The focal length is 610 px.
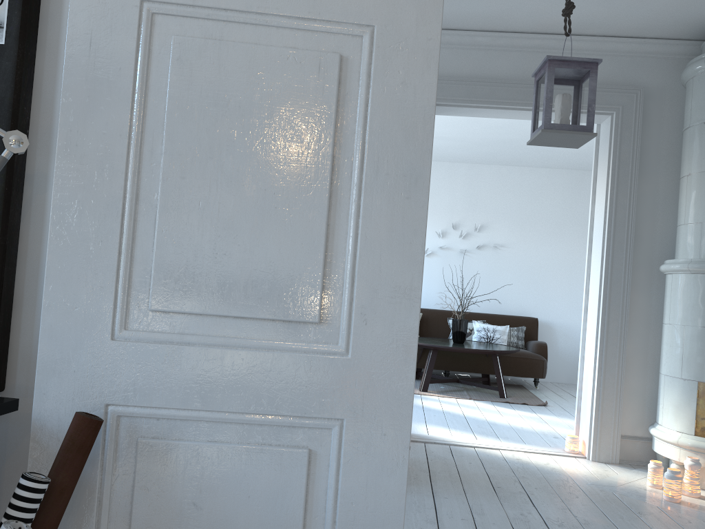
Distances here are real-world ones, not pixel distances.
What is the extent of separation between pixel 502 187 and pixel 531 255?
99 centimetres

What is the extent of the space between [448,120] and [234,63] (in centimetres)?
544

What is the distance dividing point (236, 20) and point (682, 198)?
11.7 ft

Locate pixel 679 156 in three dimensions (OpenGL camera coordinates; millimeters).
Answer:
(2190, 802, -4093)

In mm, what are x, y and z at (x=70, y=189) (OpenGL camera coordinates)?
(-494, 152, -1070)

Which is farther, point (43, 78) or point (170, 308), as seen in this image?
point (43, 78)

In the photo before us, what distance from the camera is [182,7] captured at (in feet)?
3.58

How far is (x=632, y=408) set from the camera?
407cm

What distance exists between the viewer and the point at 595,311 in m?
4.14

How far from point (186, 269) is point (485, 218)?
7.37 m

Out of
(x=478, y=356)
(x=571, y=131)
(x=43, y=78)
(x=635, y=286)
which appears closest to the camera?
(x=43, y=78)

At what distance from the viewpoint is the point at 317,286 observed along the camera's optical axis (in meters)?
1.10

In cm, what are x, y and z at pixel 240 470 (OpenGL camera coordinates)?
(-20, -35, -108)

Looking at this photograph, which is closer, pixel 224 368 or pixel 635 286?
pixel 224 368

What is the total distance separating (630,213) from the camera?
4.05m

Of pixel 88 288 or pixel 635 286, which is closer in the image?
pixel 88 288

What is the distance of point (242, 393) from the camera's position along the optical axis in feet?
3.56

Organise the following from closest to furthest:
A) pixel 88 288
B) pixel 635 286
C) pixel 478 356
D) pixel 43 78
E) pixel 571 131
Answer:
pixel 88 288 < pixel 43 78 < pixel 571 131 < pixel 635 286 < pixel 478 356

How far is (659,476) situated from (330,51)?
338 centimetres

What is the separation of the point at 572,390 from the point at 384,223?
6.89 metres

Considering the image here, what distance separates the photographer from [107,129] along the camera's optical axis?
3.53ft

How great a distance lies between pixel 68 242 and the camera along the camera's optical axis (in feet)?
3.50

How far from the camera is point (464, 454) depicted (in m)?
3.95
